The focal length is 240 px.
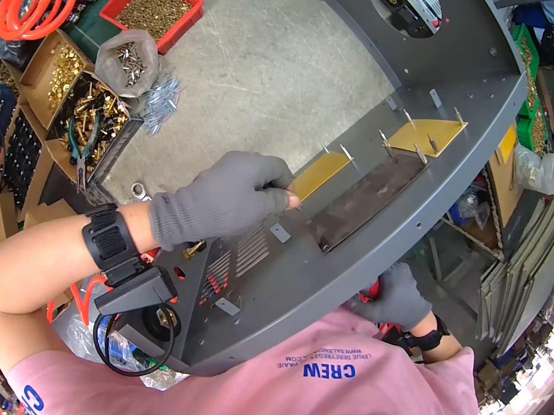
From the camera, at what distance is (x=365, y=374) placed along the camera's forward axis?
19.3 cm

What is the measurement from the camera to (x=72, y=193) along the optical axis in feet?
1.332

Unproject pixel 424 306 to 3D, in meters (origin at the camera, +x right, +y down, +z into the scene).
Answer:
(0.210, 0.139, 0.270)

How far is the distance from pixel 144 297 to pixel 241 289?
114 millimetres

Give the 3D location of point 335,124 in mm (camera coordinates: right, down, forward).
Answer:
(115, -162, 442)

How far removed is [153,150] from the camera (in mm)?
412

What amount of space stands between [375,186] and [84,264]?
0.840ft

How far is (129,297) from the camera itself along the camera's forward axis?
149 mm

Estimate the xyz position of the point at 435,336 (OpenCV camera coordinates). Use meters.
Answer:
(0.237, 0.189, 0.257)

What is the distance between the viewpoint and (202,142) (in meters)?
0.421

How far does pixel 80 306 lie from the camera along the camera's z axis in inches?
7.28

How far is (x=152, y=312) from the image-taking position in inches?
8.19

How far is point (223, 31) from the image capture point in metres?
0.358

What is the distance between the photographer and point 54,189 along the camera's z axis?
393 mm
